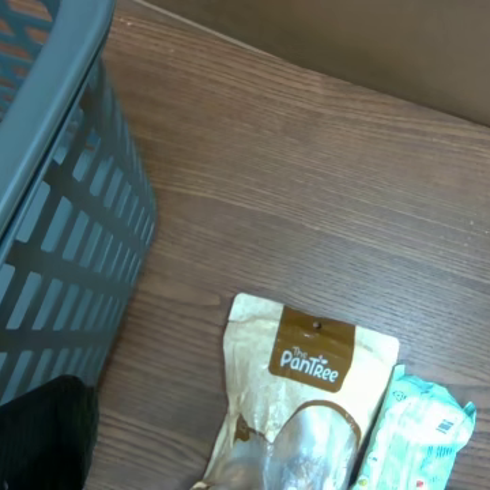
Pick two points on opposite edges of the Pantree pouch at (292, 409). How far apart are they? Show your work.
Physical size: about 12.2 cm
Opposite edges: (228, 393), (368, 428)
Size in the image = sqrt((368 - 228)^2 + (428 - 393)^2) = 144 px
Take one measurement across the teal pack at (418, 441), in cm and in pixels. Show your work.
Physical size: about 7.4 cm
Opposite edges: (374, 426), (455, 454)
Size in the image = sqrt((455 - 374)^2 + (454 - 426)^2) = 86 px
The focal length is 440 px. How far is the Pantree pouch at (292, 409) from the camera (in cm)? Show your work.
Distance from the camera = focal length * physical size / size in the image = 440 * 12.2 / 144 = 37.3 cm
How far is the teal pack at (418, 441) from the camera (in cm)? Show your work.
Distance from the camera = focal length * physical size / size in the image = 440 * 7.4 / 86 = 37.9 cm
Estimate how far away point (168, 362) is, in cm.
39.2
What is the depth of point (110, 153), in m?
0.250
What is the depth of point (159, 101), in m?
0.447
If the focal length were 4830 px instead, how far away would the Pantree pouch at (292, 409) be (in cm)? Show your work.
Distance from the camera = focal length * physical size / size in the image = 4830 * 12.2 / 144 = 409.2 cm
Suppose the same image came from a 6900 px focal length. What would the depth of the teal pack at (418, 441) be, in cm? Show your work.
Distance from the camera = focal length * physical size / size in the image = 6900 * 7.4 / 86 = 593.7 cm
